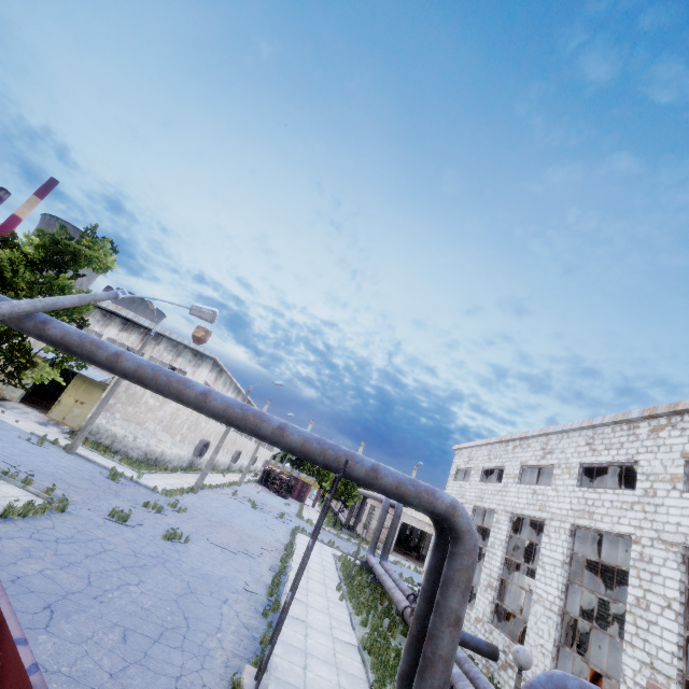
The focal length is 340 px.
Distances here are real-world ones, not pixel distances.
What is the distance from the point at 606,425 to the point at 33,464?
25529 millimetres

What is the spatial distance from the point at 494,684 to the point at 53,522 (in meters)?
16.9

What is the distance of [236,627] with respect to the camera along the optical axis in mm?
9938

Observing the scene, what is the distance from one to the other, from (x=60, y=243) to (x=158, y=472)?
2021 centimetres

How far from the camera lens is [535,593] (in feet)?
47.1

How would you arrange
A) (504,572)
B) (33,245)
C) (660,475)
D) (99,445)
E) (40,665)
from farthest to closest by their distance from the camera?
(99,445), (504,572), (33,245), (660,475), (40,665)

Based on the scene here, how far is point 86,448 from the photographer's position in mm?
24328

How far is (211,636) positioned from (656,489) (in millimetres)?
14114

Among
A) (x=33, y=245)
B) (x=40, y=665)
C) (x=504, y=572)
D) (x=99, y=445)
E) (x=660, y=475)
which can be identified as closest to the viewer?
(x=40, y=665)

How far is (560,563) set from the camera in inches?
542

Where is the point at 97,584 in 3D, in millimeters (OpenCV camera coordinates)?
(-6449, 6252, 8992)

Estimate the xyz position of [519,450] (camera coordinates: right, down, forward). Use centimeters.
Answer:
(1010, 612, 1989)

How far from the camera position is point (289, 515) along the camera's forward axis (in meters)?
36.2

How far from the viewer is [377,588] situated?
68.1 ft

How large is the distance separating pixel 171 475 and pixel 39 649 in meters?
25.1

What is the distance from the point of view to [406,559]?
141 ft

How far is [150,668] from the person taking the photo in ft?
22.9

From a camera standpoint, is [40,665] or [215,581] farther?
[215,581]

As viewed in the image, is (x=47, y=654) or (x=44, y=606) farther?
(x=44, y=606)

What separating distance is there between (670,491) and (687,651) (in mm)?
4066

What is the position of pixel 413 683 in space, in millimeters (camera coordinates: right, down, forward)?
(1309, 6384, 6496)

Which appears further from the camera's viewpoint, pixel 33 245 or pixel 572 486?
pixel 572 486

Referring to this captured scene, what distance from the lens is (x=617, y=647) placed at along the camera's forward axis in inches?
984
